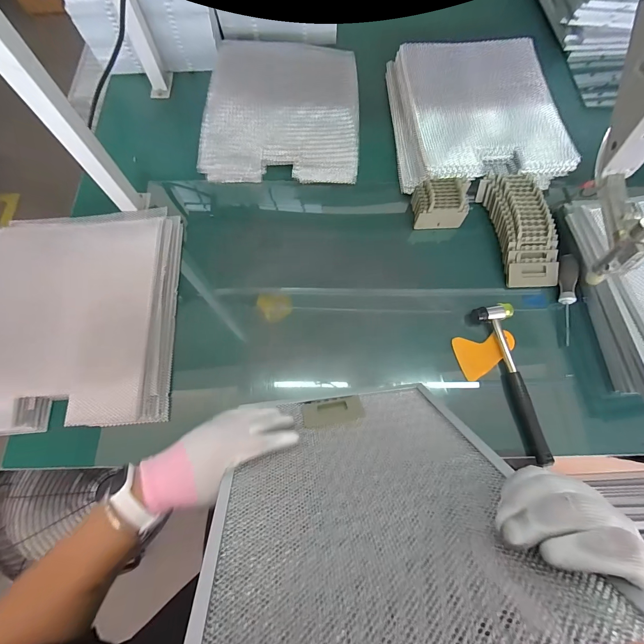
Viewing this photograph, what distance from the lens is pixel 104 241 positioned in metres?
0.515

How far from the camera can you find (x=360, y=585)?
224 mm

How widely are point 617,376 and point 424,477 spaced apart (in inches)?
15.87

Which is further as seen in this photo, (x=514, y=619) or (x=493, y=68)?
(x=493, y=68)

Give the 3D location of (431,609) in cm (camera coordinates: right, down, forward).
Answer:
(6.8, 18.0, 19.6)

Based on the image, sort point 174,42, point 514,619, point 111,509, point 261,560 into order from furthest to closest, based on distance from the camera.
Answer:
point 174,42, point 111,509, point 261,560, point 514,619

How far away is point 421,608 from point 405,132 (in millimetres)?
703

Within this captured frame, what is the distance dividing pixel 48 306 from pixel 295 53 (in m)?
0.683

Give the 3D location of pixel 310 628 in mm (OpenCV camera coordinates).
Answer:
(-7, 201, 206)

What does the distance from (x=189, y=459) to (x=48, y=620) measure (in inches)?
6.28

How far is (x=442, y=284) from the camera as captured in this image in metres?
0.767

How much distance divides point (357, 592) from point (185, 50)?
0.913m

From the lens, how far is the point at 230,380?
108.6cm

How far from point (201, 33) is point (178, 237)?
1.390ft

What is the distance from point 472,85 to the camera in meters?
0.630

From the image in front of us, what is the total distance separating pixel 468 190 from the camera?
0.578m

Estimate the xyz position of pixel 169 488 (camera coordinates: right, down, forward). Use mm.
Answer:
(-158, 173, 327)

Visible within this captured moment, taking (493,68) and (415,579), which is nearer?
(415,579)

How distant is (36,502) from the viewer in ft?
2.412

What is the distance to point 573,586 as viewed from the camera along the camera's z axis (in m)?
0.187

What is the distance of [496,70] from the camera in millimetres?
640

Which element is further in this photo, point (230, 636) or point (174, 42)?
point (174, 42)

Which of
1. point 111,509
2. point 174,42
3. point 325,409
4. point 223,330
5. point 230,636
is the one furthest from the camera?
point 223,330
